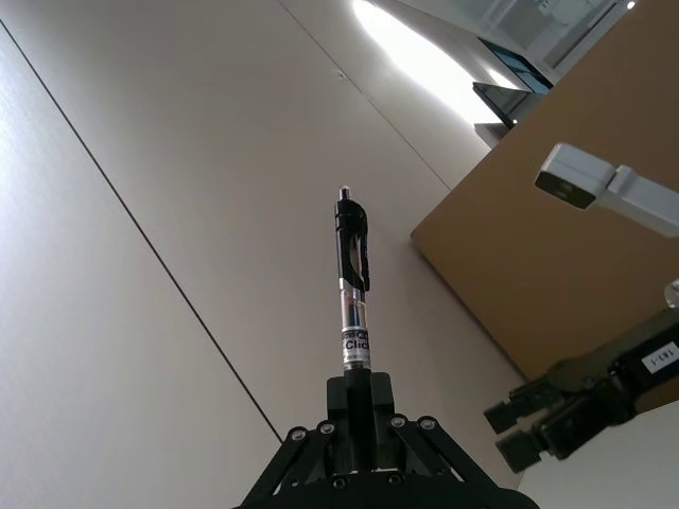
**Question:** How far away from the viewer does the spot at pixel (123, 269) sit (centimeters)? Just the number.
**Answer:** 59.6

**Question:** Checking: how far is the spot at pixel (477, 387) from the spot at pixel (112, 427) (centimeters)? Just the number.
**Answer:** 64.4

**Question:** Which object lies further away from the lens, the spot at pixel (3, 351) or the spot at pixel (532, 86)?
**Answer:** spot at pixel (532, 86)

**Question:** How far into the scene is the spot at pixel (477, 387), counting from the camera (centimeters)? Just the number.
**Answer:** 82.8

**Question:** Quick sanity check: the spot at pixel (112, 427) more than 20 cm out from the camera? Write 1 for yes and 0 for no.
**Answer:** 1

